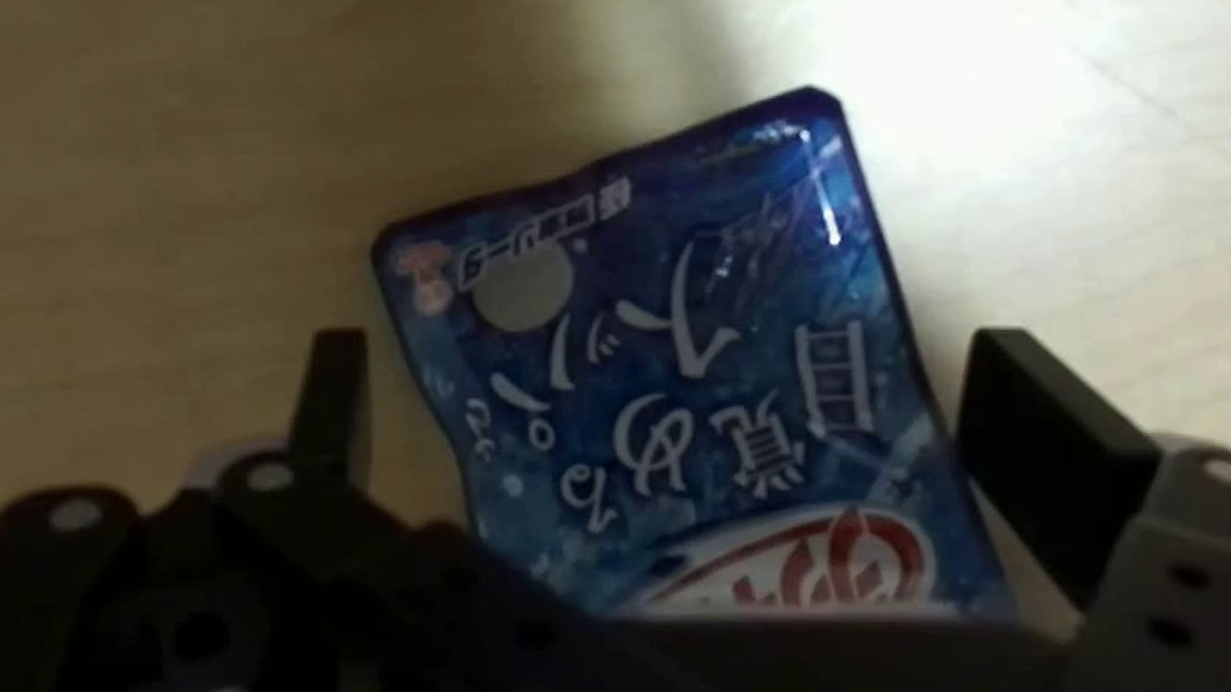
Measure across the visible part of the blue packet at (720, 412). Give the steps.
True size: about 7.8 cm
Endpoints: (466, 501), (914, 345)
Size in the image = sqrt((914 - 466)^2 + (501 - 345)^2) = 474 px
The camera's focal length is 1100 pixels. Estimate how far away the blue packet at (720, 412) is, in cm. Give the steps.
Distance = focal length * true size / size in the image = 1100 * 7.8 / 474 = 18.1 cm
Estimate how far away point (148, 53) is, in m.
0.208
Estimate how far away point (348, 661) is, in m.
0.096
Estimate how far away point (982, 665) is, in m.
0.091
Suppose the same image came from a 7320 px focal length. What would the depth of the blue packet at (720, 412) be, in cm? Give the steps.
Distance = focal length * true size / size in the image = 7320 * 7.8 / 474 = 120.5 cm
